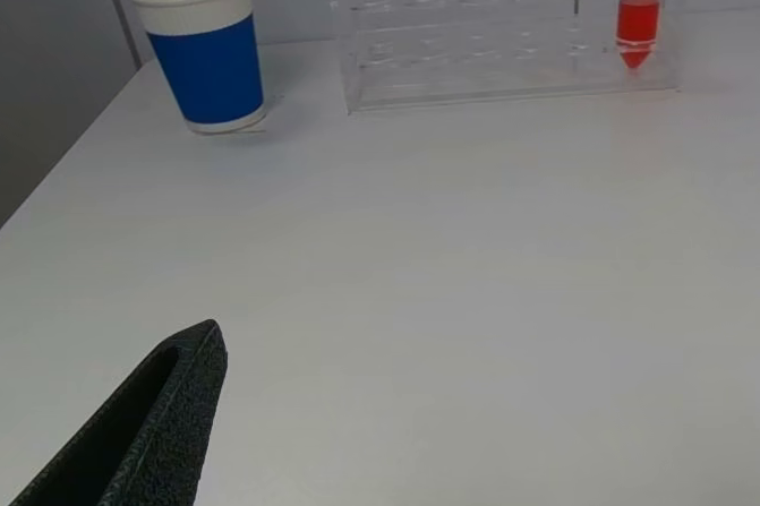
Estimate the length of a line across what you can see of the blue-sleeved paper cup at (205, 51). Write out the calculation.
Physical span ~ 6.6 cm
Edges: (157, 58), (256, 45)
Apparent span = sqrt((256 - 157)**2 + (58 - 45)**2) = 100 px
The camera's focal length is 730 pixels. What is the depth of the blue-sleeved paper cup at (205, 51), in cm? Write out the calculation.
Depth = focal length * physical span / apparent span = 730 * 6.6 / 100 = 48.2 cm
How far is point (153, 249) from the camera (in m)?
0.41
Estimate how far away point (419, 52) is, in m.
0.58
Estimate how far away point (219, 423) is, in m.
0.30
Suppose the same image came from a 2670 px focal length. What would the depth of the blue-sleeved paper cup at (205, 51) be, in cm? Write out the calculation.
Depth = focal length * physical span / apparent span = 2670 * 6.6 / 100 = 176.2 cm
